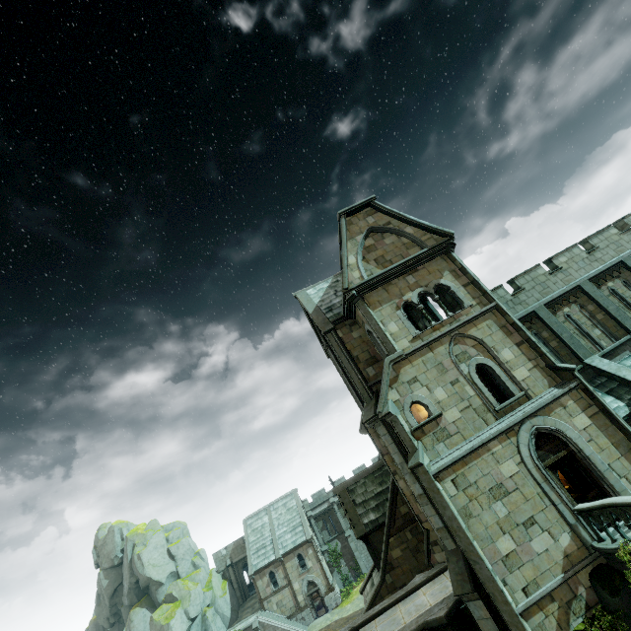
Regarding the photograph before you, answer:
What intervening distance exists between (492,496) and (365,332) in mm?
9151

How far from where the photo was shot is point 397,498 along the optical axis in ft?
68.4

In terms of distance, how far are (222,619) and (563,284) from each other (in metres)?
51.0

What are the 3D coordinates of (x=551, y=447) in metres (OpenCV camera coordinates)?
(9.26, 5.16, 12.38)

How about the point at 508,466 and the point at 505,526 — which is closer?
the point at 505,526

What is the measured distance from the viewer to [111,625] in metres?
51.6

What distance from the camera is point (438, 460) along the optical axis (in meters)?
12.5

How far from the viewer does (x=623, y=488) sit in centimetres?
1145

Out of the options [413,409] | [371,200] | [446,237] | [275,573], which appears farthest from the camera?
[275,573]

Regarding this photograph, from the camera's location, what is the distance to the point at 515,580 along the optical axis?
10680mm

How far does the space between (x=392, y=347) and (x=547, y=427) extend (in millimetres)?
6707

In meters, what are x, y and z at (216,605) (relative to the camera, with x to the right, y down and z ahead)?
(-12.32, 36.09, 39.22)

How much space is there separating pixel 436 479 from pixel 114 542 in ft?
180

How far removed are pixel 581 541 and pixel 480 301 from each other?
9765 millimetres

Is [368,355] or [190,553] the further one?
[190,553]

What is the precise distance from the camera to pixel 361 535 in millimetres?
20375

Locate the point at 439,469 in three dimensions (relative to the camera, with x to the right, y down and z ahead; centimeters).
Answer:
(478, 596, 1220)

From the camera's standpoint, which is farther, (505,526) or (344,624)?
(344,624)

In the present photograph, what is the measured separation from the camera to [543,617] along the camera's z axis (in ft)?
33.5

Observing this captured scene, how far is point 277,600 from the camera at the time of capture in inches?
1505

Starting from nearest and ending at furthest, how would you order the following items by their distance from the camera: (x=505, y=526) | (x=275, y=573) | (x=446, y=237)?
(x=505, y=526)
(x=446, y=237)
(x=275, y=573)

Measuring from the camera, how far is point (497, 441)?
12.6 metres

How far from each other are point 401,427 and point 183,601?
4304 cm
